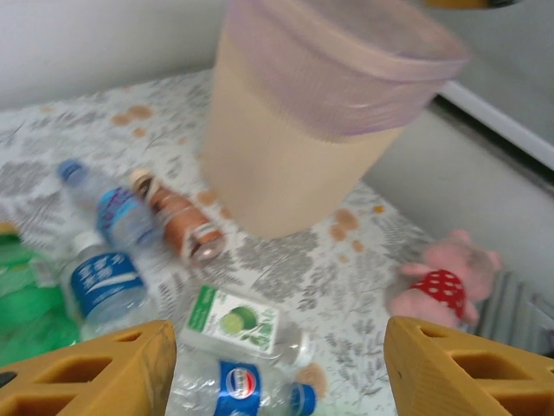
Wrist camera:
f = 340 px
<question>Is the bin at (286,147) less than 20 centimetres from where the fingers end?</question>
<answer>No</answer>
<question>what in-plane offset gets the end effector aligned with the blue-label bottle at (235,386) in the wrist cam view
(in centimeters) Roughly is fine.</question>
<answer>Left by 4 centimetres, down by 20 centimetres</answer>
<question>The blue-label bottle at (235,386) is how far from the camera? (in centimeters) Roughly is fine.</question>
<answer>30 centimetres</answer>
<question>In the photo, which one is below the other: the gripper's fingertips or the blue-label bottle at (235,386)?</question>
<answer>The blue-label bottle at (235,386)</answer>
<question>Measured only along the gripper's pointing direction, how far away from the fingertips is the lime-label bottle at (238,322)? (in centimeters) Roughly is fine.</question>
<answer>21 centimetres</answer>
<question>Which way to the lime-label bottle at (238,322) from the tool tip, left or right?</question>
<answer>Left</answer>
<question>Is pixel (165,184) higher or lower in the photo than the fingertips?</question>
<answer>Higher</answer>
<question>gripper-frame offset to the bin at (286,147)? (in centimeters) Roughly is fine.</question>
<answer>Right by 1 centimetre, down by 3 centimetres, forward by 29 centimetres</answer>
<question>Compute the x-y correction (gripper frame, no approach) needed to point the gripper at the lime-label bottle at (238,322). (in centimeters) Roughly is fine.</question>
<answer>Left by 4 centimetres, down by 19 centimetres</answer>
